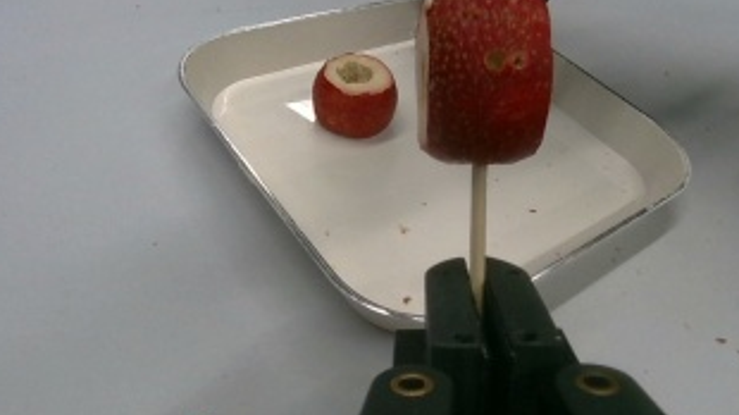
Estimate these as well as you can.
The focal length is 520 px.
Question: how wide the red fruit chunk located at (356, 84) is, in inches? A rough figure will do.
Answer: 1in.

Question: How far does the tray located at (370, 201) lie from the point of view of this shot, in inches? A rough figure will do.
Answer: 7in.

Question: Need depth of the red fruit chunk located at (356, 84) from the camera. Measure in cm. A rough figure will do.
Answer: 18cm.

